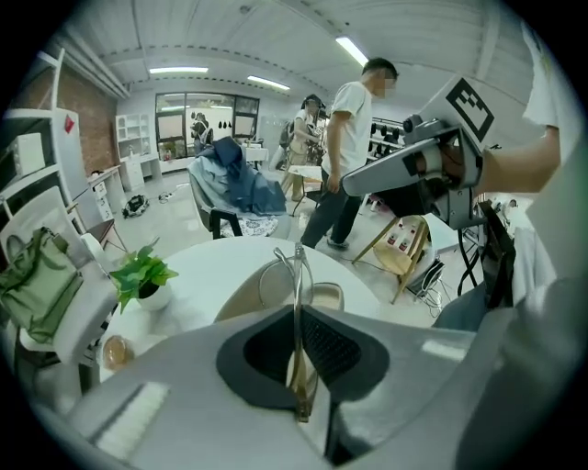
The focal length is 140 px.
Question: How far is pixel x=373, y=181 from pixel x=373, y=216, in centimeters?
Answer: My estimate is 249.0 cm.

Question: Could you estimate how far pixel x=217, y=158 is from the camera, in centimeters?
Answer: 61.4 cm, roughly.

Question: From this vantage point, how far off is pixel x=218, y=285, in centimeters?
Answer: Approximately 21.7 cm.

Question: Range to pixel x=193, y=157, in centimeters?
Answer: That's 328.1 cm.

Question: If I'm looking through this camera, how far away is pixel x=395, y=316, in centimeters?
Answer: Estimated at 82.8 cm.

Question: i need the depth for pixel x=373, y=181
(Unit: centimeters)
Answer: About 12.1 cm.

Question: What's the camera's distance to pixel x=182, y=190, in centimeters?
Answer: Roughly 212.5 cm from the viewpoint.

Question: How much distance separates the camera from pixel x=373, y=216, in centimeters?
Answer: It's roughly 223.1 cm from the lens.

